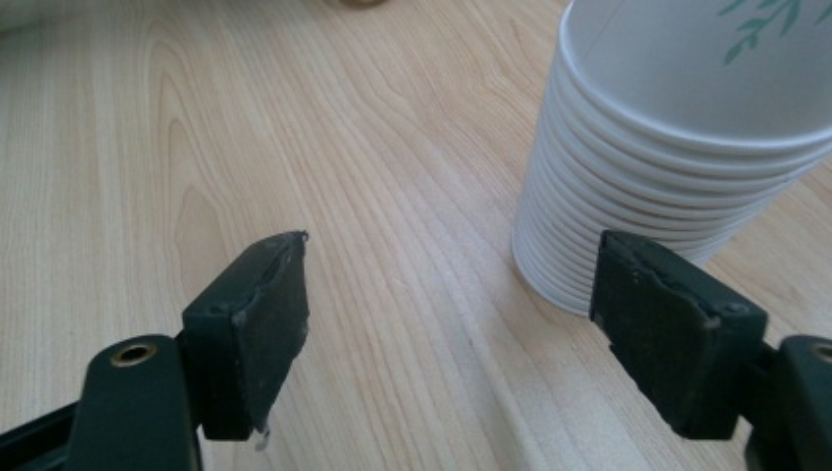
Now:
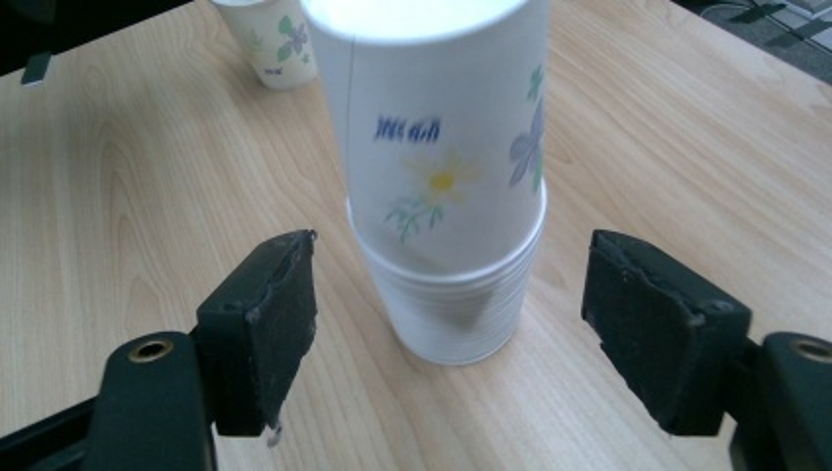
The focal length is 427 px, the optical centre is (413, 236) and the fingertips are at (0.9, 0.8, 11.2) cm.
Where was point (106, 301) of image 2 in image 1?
[153, 210]
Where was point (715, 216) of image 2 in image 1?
out of view
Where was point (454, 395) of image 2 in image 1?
[601, 354]
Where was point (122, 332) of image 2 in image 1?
[172, 247]
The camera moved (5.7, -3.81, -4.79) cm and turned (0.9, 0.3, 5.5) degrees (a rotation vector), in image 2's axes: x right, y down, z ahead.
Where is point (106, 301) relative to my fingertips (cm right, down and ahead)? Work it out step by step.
Match in image 1: (153, 210)
Lens distortion: small
Corrected for the turn = (153, 210) rotated by (-0.9, -0.3, -5.5) degrees = (149, 242)
Disparity in y = 242 - 301 = -59 px
Pixels from centre = 242 - 236 = 6 px
Depth = (focal length × move down - pixels from centre × move ahead) / disparity = (427 × (-3.81) - 6 × (-4.79)) / (-59) = (-1626.87 - (-28.74)) / (-59) = -1598.13 / (-59) = 27.1 cm
Right of the camera ≈ -19.7 cm
Down from the camera ≈ 4.2 cm
From the fingertips = (right, down, depth) - fingertips = (-19.7, 4.2, 27.1) - (0.9, 0.8, 11.2) = (-20.6, 3.4, 15.9) cm
Between the fingers? no
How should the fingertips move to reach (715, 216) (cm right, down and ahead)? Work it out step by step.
Match in image 1: out of view, so can't triangulate
Depth by eye ≈ 25.2 cm
Right of the camera ≈ 18.0 cm
Down from the camera ≈ -1.2 cm
From the fingertips = (right, down, depth) - fingertips = (18.0, -1.2, 25.2) - (0.9, 0.8, 11.2) = (17.1, -2.0, 14.0) cm
Between the fingers? no
